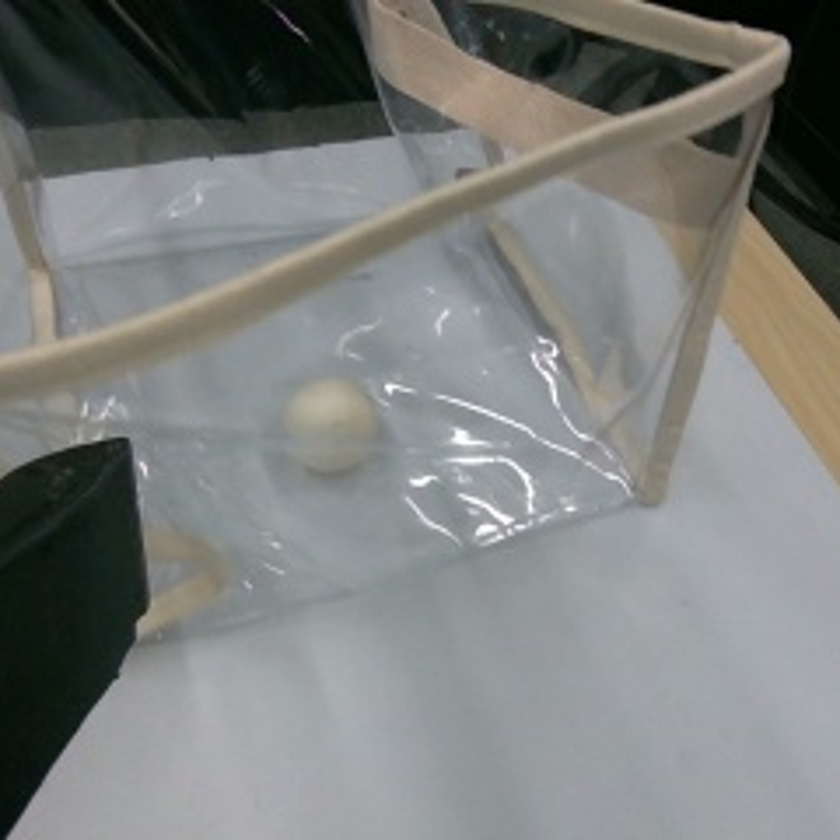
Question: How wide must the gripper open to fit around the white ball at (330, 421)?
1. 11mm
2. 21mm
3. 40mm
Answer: 3

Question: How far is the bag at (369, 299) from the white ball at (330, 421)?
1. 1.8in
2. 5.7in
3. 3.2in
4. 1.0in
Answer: 3

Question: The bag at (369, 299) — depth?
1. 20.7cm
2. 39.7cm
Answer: 2

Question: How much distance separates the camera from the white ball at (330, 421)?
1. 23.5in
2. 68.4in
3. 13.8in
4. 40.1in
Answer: 3

